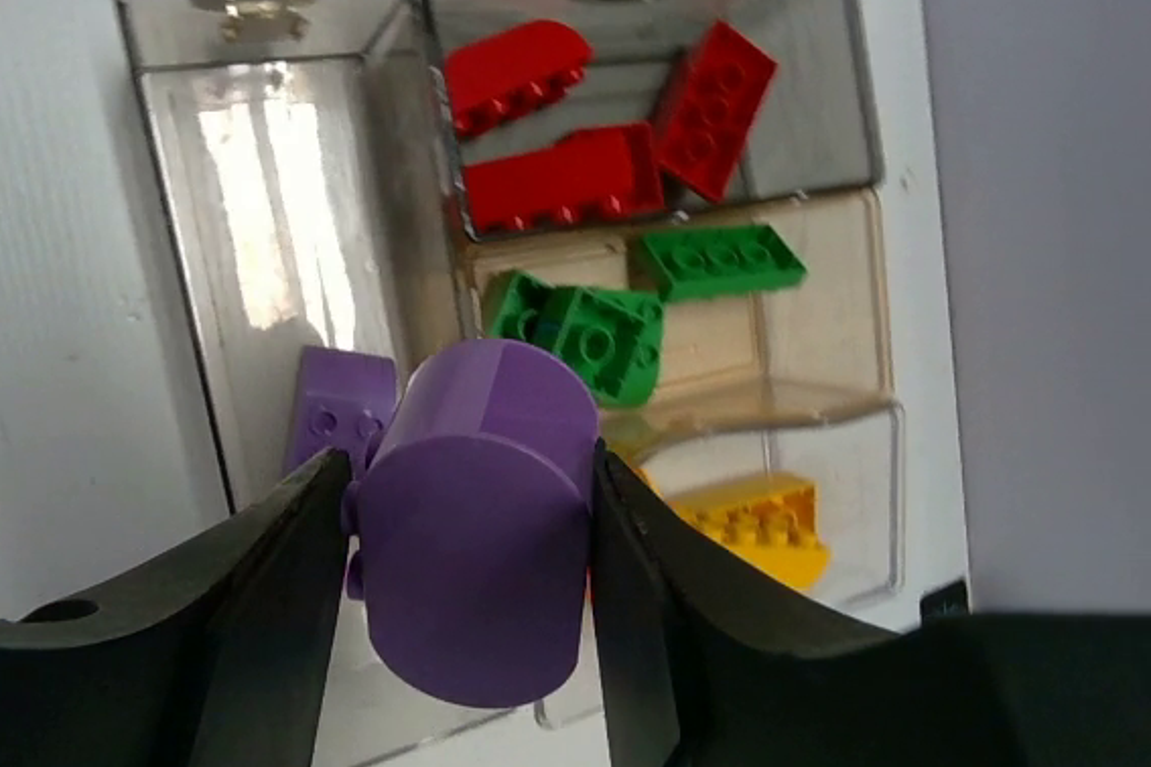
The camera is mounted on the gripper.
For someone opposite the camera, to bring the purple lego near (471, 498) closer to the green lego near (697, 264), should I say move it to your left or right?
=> Left.
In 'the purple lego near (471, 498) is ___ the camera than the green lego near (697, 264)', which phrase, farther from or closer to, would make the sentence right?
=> Closer to.
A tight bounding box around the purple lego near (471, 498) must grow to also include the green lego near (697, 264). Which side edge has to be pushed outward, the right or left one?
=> Right.
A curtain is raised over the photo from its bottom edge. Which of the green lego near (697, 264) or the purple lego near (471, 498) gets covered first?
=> The purple lego.
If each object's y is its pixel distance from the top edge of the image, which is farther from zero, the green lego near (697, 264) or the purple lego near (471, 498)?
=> The purple lego.
